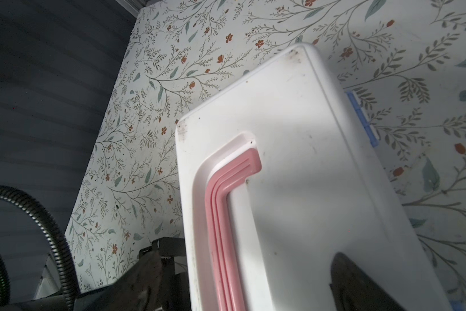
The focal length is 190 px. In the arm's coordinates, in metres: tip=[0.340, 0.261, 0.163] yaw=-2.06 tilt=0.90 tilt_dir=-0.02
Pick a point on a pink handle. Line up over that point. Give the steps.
Pink handle: at (218, 201)
Spot straight below the gripper: (263, 256)
Offset right in the image ≈ -0.038 m
Offset up in the image ≈ 0.032 m
Image right, in the arm's axes = (cos(yaw), sin(yaw)) = (cos(-2.06), sin(-2.06)) = (-0.470, -0.883)
Image up, in the arm's axes = (-sin(yaw), cos(yaw)) = (0.883, -0.470)
Move = offset right * image right + offset up * image up = -0.038 * (-0.470, -0.883) + 0.032 * (0.883, -0.470) = (0.046, 0.019) m
New position = tip + move = (0.340, 0.261) + (0.046, 0.019) = (0.386, 0.280) m
Distance to move = sqrt(0.046^2 + 0.019^2) = 0.050 m
Lined up before the move (within 0.02 m)? 0.050 >= 0.02, so no
